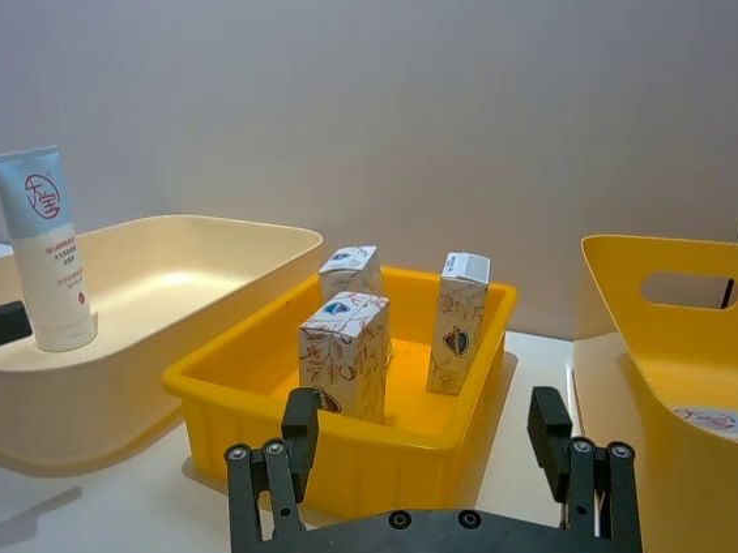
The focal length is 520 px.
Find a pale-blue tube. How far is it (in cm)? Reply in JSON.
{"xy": [45, 249], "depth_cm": 42.7}
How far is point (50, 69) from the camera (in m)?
0.631
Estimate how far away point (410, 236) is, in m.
0.537
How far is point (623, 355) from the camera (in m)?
0.251
